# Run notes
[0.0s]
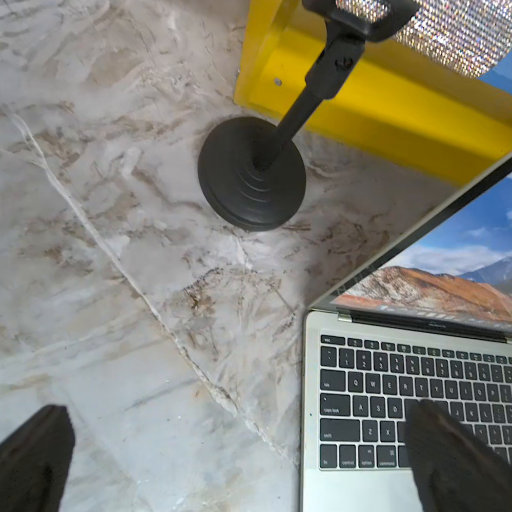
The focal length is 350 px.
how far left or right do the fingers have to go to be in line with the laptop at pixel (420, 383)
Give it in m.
Right by 0.179 m
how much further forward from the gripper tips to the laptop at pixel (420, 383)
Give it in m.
0.176 m
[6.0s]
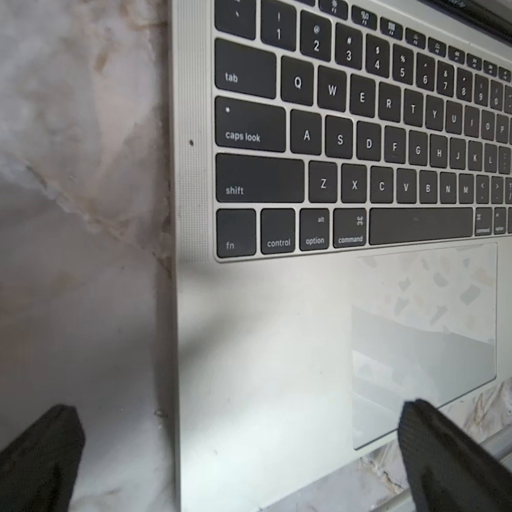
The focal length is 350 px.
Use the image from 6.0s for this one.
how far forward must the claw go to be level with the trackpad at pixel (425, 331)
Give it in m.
0.082 m
